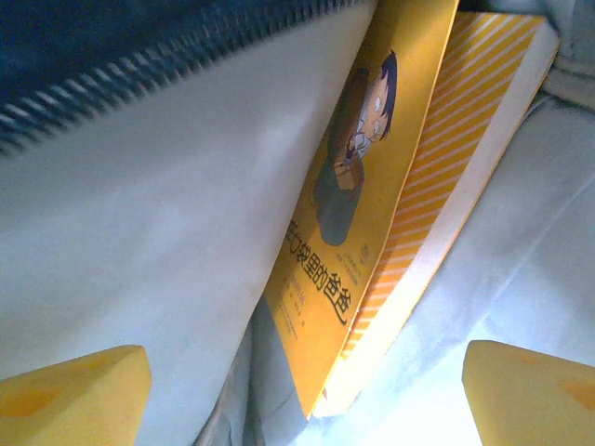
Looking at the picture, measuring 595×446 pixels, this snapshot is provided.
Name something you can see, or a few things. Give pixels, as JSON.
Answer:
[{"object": "zipper", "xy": [139, 88]}, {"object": "student bag", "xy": [139, 204]}, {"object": "striped book", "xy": [465, 130]}, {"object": "yellow book", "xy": [372, 158]}]

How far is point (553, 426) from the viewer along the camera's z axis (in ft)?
0.202

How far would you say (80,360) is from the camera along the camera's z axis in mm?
81

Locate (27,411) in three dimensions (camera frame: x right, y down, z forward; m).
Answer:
(-0.047, 0.032, 0.064)

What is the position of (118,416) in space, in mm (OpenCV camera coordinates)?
(-39, 41, 79)

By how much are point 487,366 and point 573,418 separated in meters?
0.024

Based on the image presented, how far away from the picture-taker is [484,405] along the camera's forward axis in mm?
83

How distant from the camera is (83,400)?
2.65 inches

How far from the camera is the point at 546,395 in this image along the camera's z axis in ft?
0.211

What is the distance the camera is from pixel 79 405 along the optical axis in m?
0.066

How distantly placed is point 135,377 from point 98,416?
0.049 feet

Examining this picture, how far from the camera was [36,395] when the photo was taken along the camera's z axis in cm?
6.8

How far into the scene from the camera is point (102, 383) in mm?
74

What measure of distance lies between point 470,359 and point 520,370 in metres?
0.017
